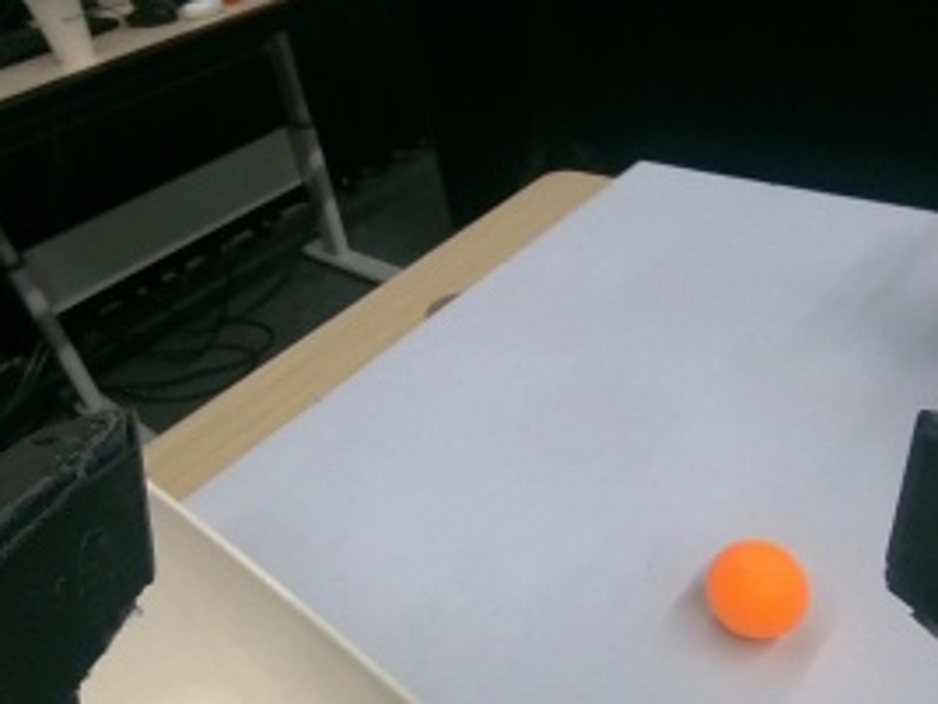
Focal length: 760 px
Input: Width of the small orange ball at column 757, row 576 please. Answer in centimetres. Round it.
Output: roughly 4 centimetres
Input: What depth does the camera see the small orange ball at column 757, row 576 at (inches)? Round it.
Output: roughly 12 inches
